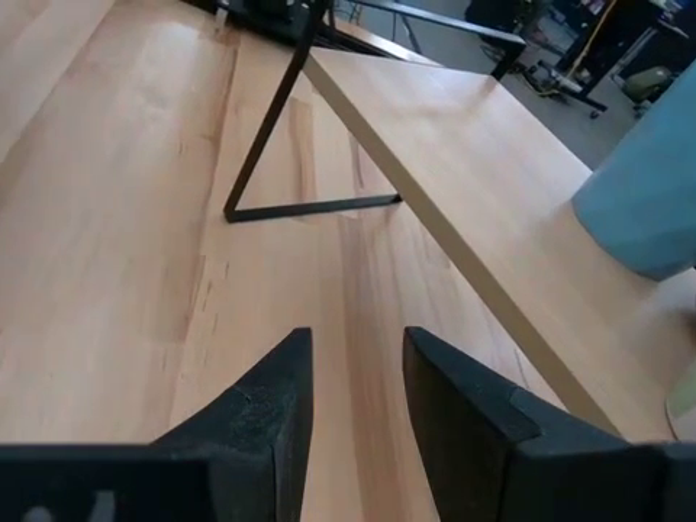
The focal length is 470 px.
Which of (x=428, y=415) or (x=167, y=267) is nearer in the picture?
(x=428, y=415)

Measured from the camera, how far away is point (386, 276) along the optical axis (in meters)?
0.407

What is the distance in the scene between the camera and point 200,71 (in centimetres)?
48.2

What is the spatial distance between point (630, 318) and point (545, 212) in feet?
0.233

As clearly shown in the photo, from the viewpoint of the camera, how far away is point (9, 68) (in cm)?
35.7

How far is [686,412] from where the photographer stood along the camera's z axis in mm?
184

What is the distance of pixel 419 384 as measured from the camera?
0.093m

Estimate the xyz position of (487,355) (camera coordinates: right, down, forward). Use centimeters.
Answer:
(11.7, 8.0, 40.2)

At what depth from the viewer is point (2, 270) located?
252mm

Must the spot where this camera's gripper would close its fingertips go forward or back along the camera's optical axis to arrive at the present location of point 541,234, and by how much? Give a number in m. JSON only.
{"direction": "forward", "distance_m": 0.144}

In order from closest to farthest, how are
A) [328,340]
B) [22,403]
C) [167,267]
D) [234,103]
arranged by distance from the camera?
[22,403] → [167,267] → [328,340] → [234,103]

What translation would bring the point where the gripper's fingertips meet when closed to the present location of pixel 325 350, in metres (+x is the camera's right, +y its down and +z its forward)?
(-0.020, 0.042, 0.216)

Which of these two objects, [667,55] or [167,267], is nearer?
[167,267]

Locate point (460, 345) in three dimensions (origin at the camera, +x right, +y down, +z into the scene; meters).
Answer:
(0.092, 0.070, 0.393)

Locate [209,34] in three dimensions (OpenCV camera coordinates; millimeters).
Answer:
(-163, -267, 543)

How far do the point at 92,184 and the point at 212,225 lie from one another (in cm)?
8.8

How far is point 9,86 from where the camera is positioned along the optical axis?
1.129 feet

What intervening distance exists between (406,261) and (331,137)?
175 millimetres

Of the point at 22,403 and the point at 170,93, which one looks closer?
the point at 22,403

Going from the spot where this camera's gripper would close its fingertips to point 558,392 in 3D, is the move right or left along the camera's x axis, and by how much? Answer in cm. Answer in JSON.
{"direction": "right", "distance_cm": 7.9}

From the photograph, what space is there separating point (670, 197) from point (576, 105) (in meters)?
4.842

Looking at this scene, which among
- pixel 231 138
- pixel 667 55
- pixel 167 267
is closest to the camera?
pixel 167 267

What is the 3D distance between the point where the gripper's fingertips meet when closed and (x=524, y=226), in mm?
169

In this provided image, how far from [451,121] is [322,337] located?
0.545ft

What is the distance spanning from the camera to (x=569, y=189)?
312mm

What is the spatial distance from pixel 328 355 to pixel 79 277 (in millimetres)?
166

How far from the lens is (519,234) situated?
24.3 cm
